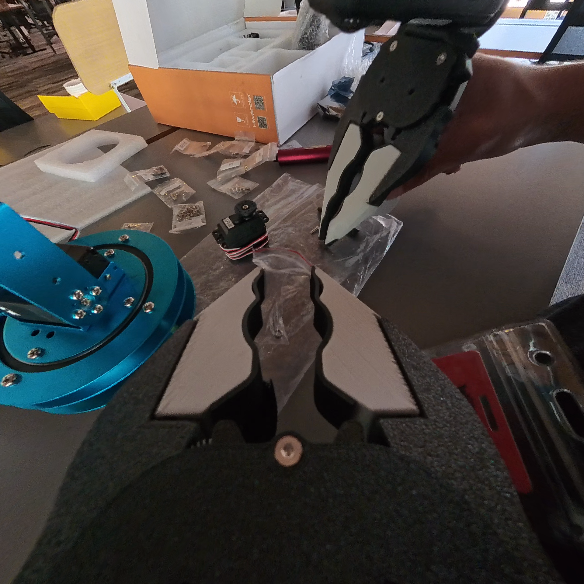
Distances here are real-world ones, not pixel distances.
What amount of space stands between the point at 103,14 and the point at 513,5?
398.8 centimetres

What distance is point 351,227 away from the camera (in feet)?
0.737

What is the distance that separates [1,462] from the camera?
0.558 ft

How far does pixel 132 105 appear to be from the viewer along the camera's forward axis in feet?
3.706

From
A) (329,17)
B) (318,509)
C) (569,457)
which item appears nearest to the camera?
(318,509)

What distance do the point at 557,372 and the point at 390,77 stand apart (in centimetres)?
20.5

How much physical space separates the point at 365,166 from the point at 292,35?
0.450 meters

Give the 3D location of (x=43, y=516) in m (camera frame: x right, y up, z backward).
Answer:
(-0.153, -0.139, -0.151)

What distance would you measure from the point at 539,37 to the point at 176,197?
261.4 cm

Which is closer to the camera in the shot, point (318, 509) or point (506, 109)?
point (318, 509)

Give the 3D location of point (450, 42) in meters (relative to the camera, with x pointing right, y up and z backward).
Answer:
(0.095, 0.149, -0.147)

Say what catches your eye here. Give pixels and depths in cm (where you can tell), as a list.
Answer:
- black servo (241, 229): 23.3 cm
- clear plastic bag (284, 303)
- small screw (277, 332): 20.8 cm
- grey table (474, 237): 24.8 cm

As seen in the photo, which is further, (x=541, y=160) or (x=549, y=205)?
(x=541, y=160)

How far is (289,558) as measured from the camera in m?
0.039

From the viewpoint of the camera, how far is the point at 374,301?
217 millimetres

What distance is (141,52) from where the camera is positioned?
37.5 cm

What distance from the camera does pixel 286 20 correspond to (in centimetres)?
51.6

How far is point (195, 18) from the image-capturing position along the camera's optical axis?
17.92 inches
